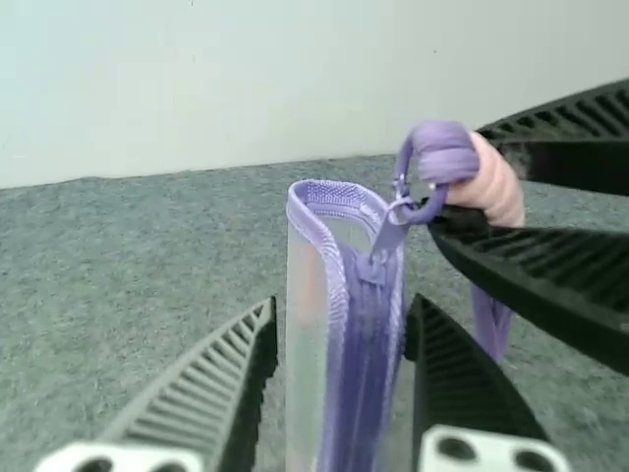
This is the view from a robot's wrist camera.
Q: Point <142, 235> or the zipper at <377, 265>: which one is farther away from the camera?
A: Point <142, 235>.
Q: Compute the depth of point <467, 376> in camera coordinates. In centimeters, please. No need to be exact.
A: 10 cm.
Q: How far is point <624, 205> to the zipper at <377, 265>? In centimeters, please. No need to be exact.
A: 56 cm.
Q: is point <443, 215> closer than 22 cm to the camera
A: Yes.
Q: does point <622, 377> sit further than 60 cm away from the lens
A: No.
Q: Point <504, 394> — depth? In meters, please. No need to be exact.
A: 0.09 m.
